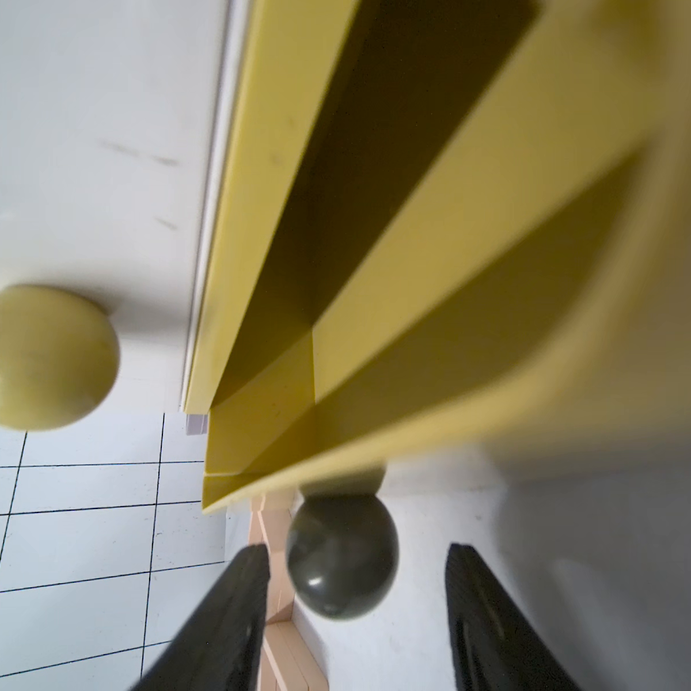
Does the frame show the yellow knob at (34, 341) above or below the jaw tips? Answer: above
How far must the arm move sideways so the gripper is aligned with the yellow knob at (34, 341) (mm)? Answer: left 60
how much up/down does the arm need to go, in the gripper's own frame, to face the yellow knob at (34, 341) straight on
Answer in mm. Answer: up 57
